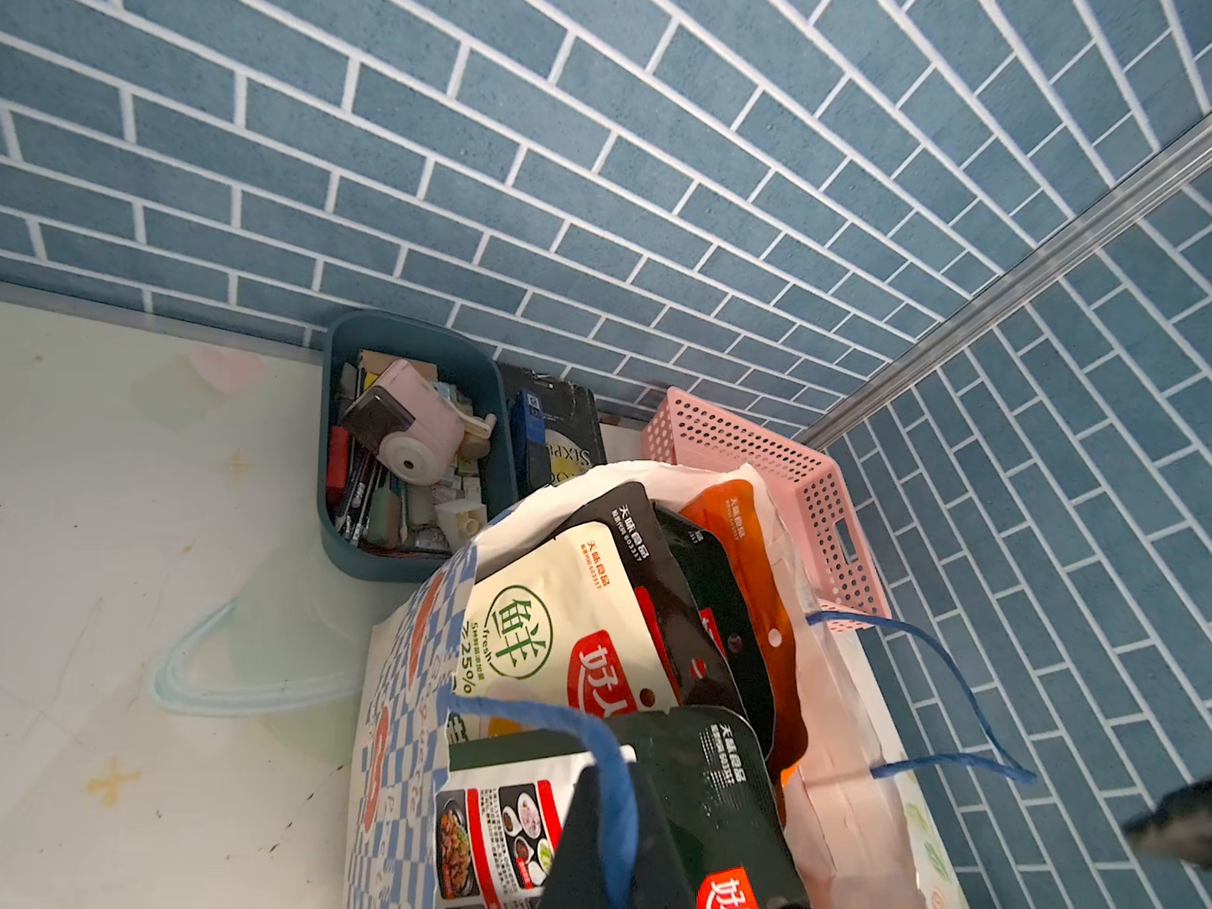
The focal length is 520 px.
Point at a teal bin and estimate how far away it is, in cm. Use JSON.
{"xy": [377, 331], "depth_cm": 51.1}
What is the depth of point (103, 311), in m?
0.441
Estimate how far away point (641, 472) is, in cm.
28.0
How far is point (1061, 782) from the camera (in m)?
0.628
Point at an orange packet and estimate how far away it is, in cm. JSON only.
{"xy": [720, 510], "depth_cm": 28.9}
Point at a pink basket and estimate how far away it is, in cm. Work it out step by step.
Pixel: (694, 435)
Edge pixels: (666, 396), (879, 576)
Span in pixels = √((879 - 666)² + (576 - 396)²) = 279 px
Physical span ≈ 40.1 cm
Depth = focal length · physical span / span in pixels = 520 · 40.1 / 279 = 74.7 cm
